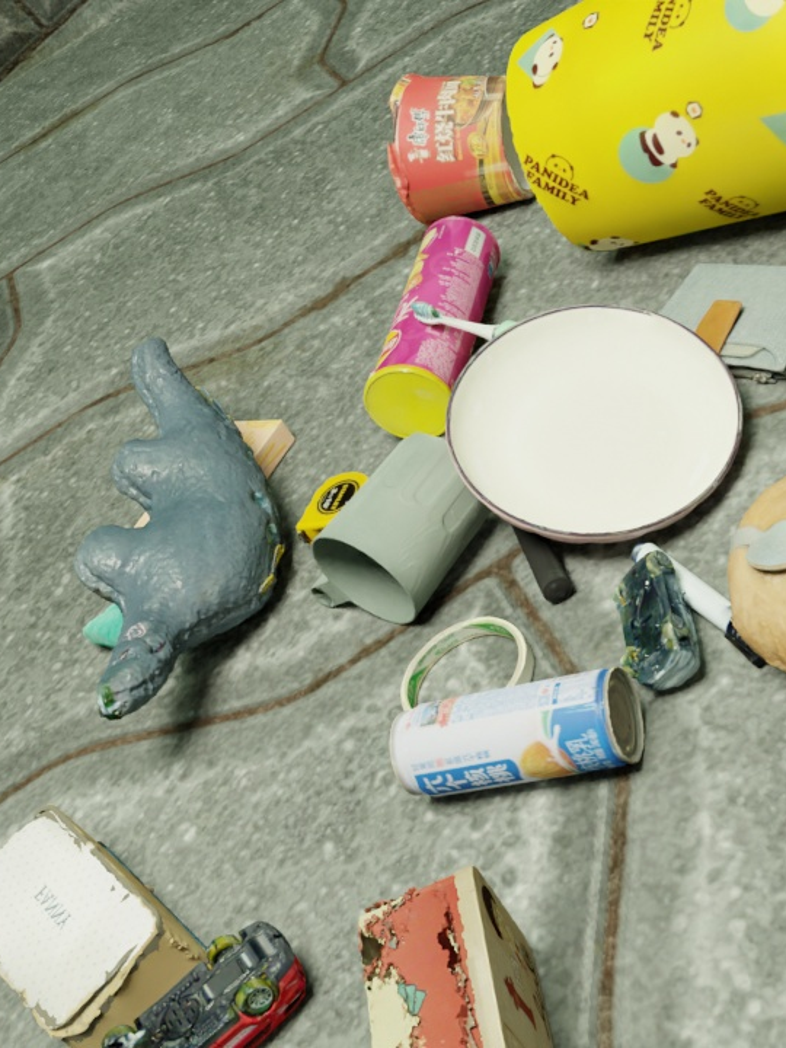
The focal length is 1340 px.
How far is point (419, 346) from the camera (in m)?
1.04
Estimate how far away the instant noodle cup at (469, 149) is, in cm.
123.2
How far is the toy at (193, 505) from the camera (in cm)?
96.5
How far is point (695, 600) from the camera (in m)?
0.77
